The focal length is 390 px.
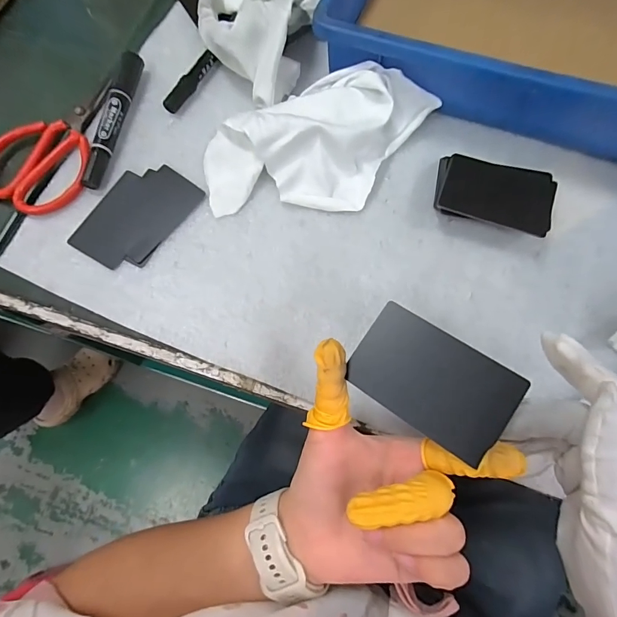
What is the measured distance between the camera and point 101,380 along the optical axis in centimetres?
103.6

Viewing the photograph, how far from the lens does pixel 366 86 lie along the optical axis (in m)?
0.34

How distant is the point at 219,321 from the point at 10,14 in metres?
0.41

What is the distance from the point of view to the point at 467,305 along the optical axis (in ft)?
1.03

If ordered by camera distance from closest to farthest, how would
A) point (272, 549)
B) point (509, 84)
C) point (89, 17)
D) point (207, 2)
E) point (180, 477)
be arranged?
1. point (272, 549)
2. point (509, 84)
3. point (207, 2)
4. point (89, 17)
5. point (180, 477)

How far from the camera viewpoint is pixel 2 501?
3.240 ft

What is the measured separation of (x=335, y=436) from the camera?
0.726ft

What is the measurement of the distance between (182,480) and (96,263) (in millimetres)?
829

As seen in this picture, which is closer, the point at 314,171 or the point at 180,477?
the point at 314,171

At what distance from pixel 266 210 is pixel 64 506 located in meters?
1.02

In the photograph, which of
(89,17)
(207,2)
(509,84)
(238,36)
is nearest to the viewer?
(509,84)

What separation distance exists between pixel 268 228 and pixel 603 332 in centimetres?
27.9

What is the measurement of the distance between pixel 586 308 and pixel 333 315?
0.20 meters

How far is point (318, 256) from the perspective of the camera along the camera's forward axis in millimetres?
331

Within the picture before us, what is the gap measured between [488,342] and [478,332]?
0.01 meters

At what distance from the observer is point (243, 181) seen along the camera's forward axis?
34.6cm

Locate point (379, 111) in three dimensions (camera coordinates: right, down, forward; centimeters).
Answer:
(6.1, -16.7, 33.3)

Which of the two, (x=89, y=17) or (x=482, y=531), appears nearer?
(x=482, y=531)

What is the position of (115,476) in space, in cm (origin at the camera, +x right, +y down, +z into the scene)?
(-49.4, 43.0, 100.5)

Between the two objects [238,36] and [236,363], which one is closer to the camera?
[236,363]

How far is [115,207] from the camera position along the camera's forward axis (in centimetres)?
34.8

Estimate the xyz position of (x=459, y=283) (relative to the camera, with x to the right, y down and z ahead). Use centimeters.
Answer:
(12.3, -2.0, 32.0)

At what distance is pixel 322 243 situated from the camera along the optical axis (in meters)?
0.34
